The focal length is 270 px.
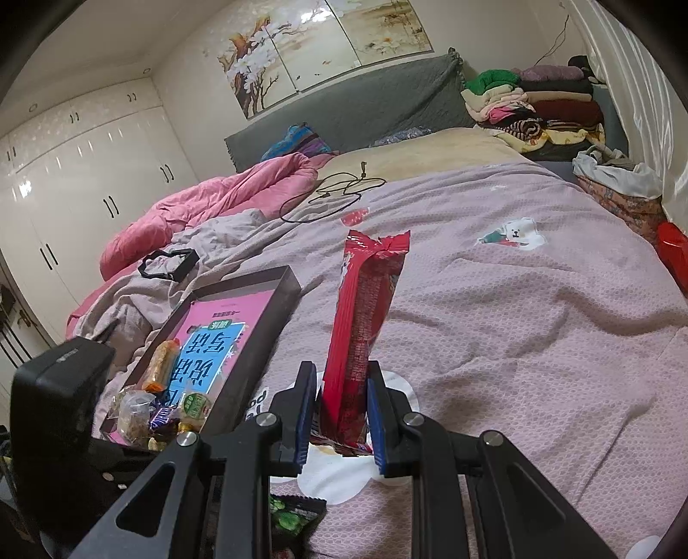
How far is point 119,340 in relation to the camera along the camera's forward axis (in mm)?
387

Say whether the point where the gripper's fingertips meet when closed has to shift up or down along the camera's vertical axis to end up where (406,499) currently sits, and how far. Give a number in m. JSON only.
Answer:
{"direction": "down", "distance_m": 0.079}

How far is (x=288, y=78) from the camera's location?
66.70 inches

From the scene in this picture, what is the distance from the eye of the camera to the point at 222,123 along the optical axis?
2.095 m

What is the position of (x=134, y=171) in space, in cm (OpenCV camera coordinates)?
(-213.9, -133.6, 185.4)

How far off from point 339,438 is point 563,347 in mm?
178

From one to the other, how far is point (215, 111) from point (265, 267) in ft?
9.116

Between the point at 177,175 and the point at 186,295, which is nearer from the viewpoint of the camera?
the point at 186,295

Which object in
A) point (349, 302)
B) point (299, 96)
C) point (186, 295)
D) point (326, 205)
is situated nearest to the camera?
point (349, 302)

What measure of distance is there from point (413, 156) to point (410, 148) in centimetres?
28.2

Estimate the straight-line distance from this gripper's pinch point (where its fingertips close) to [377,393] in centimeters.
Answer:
3.7

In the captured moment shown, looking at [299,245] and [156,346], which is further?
[299,245]

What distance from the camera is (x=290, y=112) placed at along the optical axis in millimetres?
1794

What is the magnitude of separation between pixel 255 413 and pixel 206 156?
312.4cm

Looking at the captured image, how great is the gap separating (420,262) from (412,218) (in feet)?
0.396

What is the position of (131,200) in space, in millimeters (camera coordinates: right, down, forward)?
(-2093, -996, 1872)

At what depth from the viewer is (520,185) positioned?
35.9 centimetres

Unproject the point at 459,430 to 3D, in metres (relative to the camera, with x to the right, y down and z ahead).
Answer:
(0.074, 0.082, 0.141)

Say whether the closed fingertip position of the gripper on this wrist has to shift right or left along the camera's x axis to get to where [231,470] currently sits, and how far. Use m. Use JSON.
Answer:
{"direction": "left", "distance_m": 0.030}

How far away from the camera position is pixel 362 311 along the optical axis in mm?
111

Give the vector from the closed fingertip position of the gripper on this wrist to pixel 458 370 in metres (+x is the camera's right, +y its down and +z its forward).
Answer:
(0.083, 0.014, 0.042)

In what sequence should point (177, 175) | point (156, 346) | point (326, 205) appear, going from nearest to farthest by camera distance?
point (156, 346) < point (326, 205) < point (177, 175)

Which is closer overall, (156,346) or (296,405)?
(296,405)

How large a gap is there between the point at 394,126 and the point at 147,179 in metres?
2.470

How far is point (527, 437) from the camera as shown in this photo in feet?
0.372

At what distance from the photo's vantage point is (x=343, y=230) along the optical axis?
44.0cm

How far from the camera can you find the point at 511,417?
0.131 m
